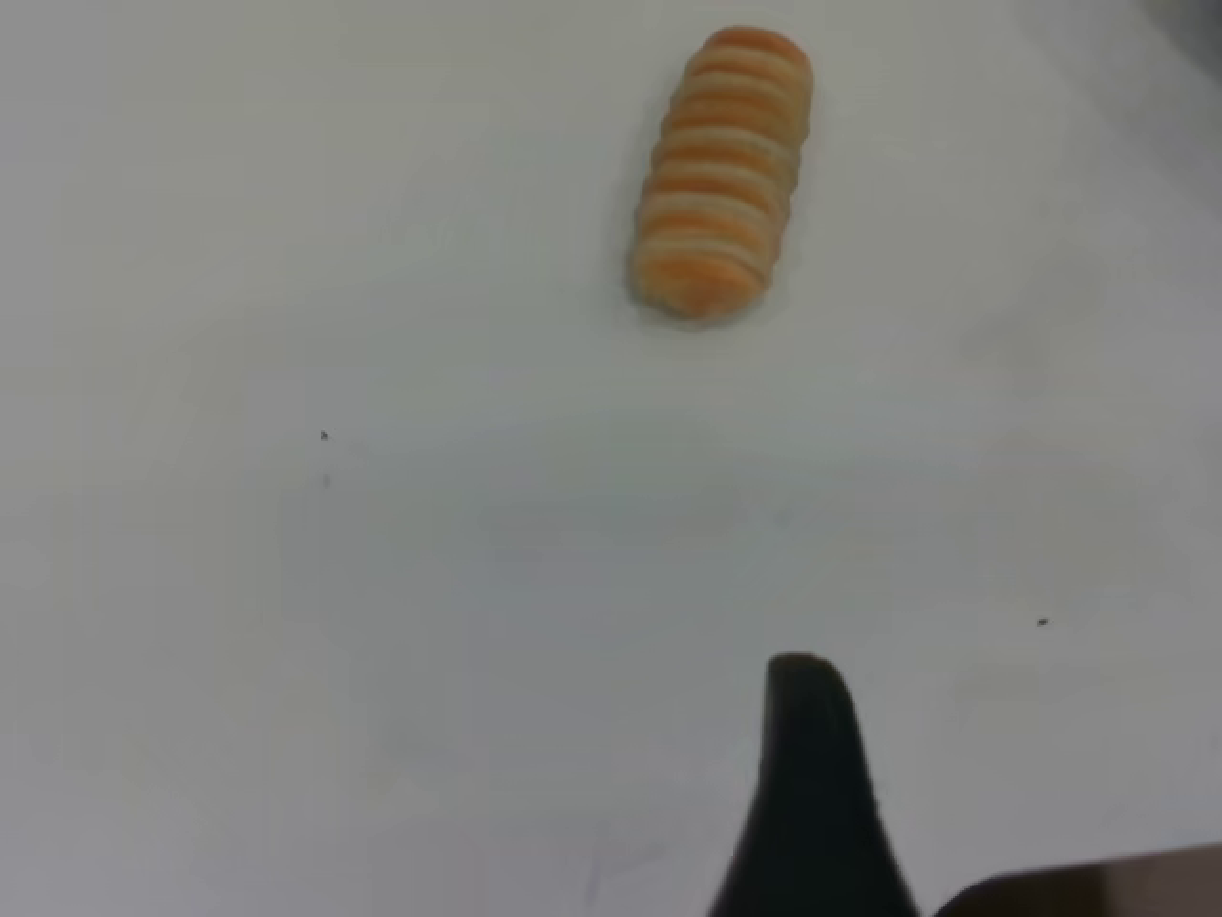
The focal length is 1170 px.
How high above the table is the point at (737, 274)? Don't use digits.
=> three centimetres
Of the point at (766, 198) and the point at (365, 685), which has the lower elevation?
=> the point at (365, 685)
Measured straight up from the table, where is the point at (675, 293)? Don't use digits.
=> two centimetres
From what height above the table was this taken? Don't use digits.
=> forty-four centimetres
